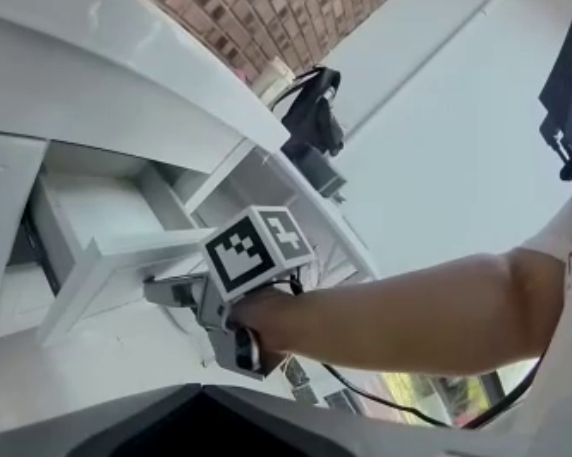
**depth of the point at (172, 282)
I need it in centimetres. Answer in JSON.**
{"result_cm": 26.3}

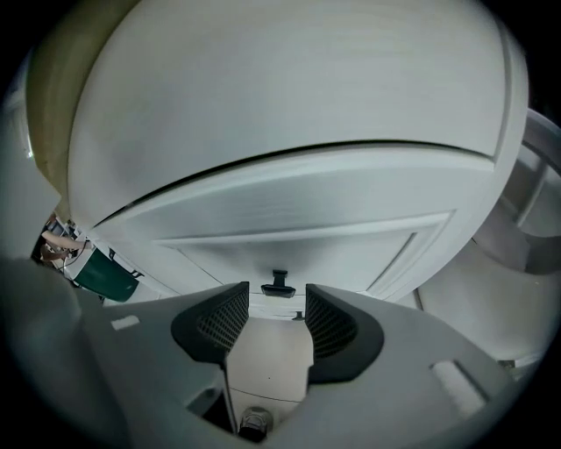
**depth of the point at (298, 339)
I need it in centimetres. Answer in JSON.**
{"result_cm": 43.3}

